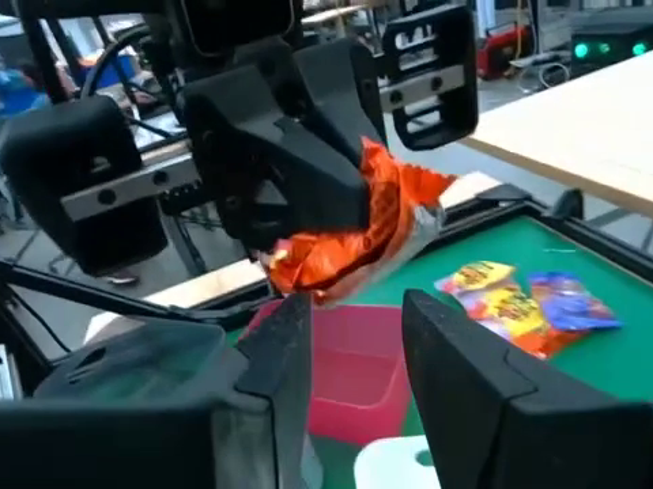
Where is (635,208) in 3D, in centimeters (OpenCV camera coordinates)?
(41.5, -4.8, 60.5)

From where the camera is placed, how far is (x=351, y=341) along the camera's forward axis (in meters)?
0.496

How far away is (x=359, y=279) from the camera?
0.120m

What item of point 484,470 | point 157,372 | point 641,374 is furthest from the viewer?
point 157,372

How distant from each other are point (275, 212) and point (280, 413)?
101mm

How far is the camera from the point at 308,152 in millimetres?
126

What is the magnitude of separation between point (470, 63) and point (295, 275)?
131mm

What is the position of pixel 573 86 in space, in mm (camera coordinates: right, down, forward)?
(591, -380, 1076)

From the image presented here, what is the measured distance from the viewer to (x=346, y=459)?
0.399 metres

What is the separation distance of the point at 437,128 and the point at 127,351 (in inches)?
19.64

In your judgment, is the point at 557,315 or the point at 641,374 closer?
the point at 641,374

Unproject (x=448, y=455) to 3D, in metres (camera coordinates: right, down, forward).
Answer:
(0.022, 0.038, 0.081)

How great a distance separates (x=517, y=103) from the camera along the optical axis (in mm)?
1071

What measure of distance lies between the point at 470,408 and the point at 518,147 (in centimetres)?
86.8

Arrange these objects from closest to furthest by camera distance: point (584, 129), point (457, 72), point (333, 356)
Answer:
point (457, 72) → point (333, 356) → point (584, 129)

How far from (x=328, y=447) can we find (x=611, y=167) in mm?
595

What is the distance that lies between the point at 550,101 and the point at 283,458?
3.767ft

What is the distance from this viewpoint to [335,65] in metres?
0.159

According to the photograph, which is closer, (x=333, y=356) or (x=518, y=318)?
(x=518, y=318)

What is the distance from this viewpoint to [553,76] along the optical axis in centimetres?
338.1

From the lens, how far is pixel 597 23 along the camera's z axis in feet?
9.590

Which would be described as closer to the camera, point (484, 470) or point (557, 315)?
point (484, 470)

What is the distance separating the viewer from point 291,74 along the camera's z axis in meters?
0.162
